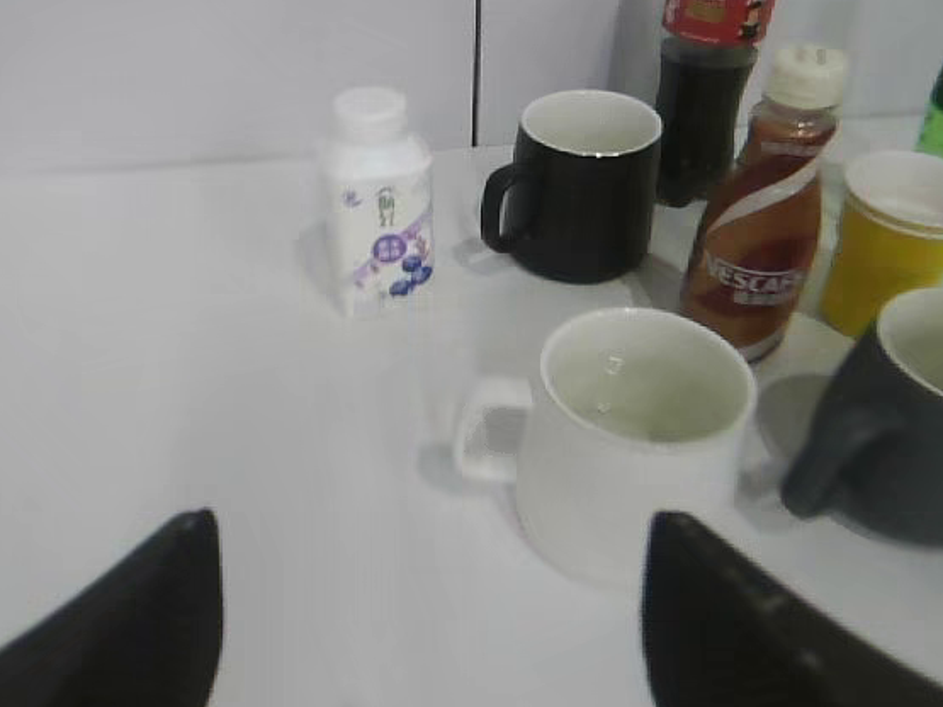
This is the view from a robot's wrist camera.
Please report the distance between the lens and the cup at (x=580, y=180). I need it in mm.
465
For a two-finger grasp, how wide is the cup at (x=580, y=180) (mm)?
97
